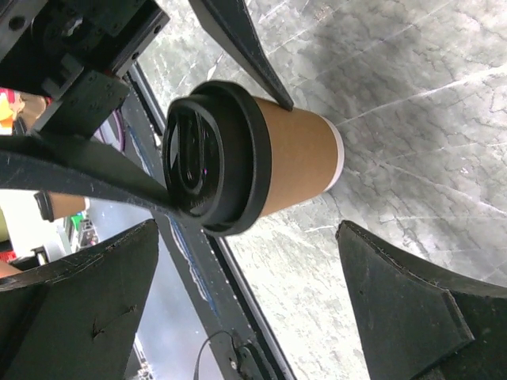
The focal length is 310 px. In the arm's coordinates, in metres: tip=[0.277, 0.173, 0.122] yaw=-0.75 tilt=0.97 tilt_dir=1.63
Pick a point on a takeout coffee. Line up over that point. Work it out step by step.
Takeout coffee: pixel (293, 154)
Where the gripper would land: (366, 185)
Gap right in the image ≈ -0.004 m
Gap up in the image ≈ 0.029 m
Image right, in the arm's axes = (cos(yaw), sin(yaw)) = (cos(-0.75), sin(-0.75)) = (0.732, -0.682)
Image up, in the arm's axes = (-sin(yaw), cos(yaw)) = (0.682, 0.732)
Move = gap right × image right + gap up × image up = -0.004 × (0.732, -0.682) + 0.029 × (0.682, 0.732) = (0.017, 0.024) m
Target = tip + move = (0.277, 0.173) + (0.017, 0.024) = (0.294, 0.197) m
Distance to move = √(0.017² + 0.024²) = 0.029 m
Lined up to begin with (within 0.02 m)? 0.029 ≥ 0.02, so no
